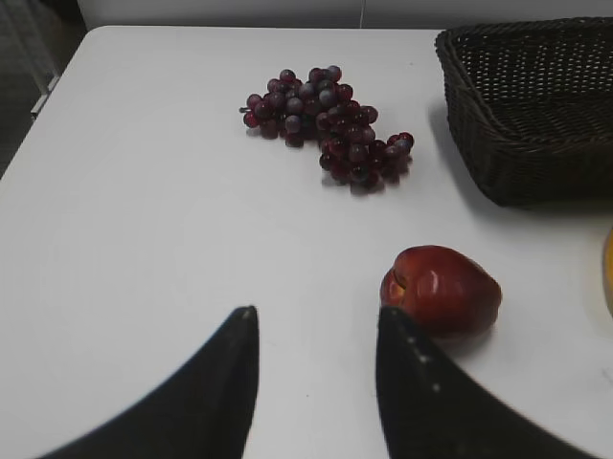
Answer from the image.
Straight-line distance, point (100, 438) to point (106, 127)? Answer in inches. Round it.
roughly 21 inches

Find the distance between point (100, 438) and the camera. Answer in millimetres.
roughly 65 millimetres

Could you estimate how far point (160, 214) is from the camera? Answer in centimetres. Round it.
roughly 45 centimetres

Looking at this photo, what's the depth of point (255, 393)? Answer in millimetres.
roughly 114 millimetres

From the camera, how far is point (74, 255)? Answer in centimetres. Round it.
roughly 42 centimetres

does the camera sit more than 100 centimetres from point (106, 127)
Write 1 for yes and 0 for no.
0

